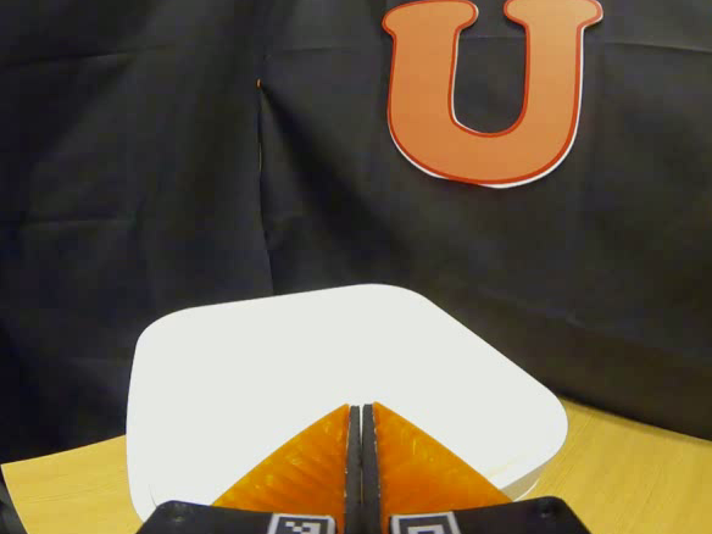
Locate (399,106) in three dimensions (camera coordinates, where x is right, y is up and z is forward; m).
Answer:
(0.060, 0.257, 0.506)

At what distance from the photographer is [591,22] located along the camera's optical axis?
0.30 metres

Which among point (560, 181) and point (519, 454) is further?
point (560, 181)

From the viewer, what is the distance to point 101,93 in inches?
21.32

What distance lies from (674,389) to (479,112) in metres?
0.49

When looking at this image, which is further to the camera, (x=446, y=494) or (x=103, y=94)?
(x=103, y=94)

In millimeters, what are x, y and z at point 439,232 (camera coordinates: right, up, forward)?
(115, 54, 525)

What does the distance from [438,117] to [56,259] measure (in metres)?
0.78

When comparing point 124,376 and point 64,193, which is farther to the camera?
point 124,376

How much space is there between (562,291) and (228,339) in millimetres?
386

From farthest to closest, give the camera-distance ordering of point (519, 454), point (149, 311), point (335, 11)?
point (149, 311) > point (335, 11) > point (519, 454)

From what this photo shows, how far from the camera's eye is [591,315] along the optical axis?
1.345 ft

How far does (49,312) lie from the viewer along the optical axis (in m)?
0.67

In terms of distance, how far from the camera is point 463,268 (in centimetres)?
51.6

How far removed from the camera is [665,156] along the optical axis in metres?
0.30

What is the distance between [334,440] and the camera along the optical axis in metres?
0.12

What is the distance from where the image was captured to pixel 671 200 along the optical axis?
307 millimetres

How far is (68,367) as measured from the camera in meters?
0.73

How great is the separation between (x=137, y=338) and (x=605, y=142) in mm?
939

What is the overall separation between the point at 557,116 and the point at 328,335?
371mm

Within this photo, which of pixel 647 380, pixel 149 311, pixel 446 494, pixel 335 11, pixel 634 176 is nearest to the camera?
pixel 446 494

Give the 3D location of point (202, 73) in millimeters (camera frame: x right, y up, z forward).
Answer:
(-291, 406, 606)

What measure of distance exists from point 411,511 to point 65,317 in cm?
90.0
